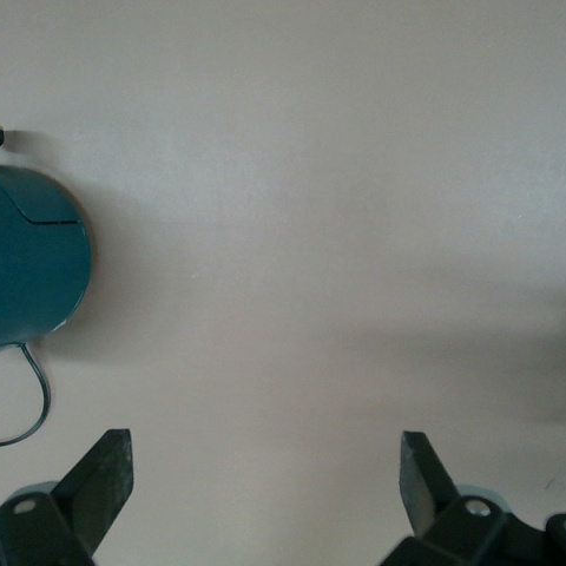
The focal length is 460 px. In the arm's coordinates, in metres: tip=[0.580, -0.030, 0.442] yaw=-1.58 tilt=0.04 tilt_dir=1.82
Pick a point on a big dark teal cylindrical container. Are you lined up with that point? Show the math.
Big dark teal cylindrical container: pixel (1, 244)
Where the gripper would land: (299, 302)
Gap right in the picture ≈ -0.282 m
Gap up in the picture ≈ 0.082 m
Picture right, in the arm's axes = (cos(yaw), sin(yaw)) = (cos(-1.58), sin(-1.58)) = (-0.009, -1.000)
Picture up, in the arm's axes = (-sin(yaw), cos(yaw)) = (1.000, -0.009)
Move = gap right × picture right + gap up × picture up = -0.282 × (-0.009, -1.000) + 0.082 × (1.000, -0.009) = (0.085, 0.281) m
Target = tip + move = (0.580, -0.030) + (0.085, 0.281) = (0.665, 0.251) m
Distance to move = √(0.085² + 0.281²) = 0.294 m
Lined up (within 0.02 m)? 0.294 ≥ 0.02, so no
